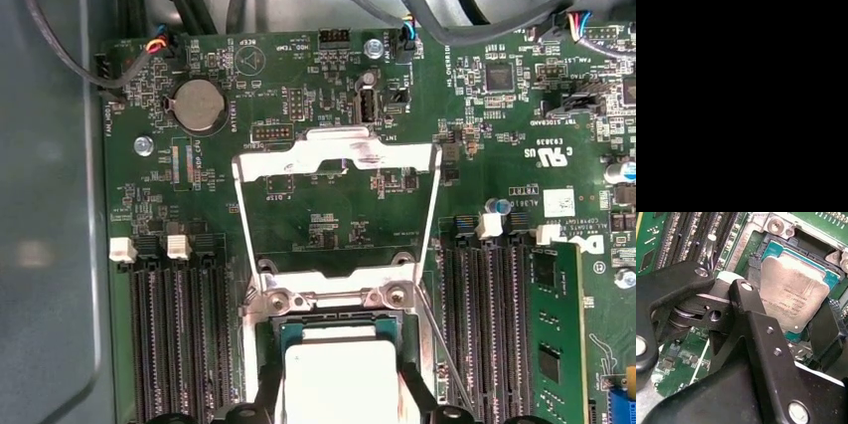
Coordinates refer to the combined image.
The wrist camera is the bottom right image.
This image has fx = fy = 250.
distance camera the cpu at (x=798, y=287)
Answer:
The depth is 14.2 cm.
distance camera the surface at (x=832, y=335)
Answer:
The depth is 12.3 cm.
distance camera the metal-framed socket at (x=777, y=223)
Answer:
The depth is 12.9 cm.
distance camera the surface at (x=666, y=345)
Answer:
The depth is 18.9 cm.
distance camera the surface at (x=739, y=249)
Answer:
The depth is 14.4 cm.
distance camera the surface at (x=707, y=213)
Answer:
The depth is 13.4 cm.
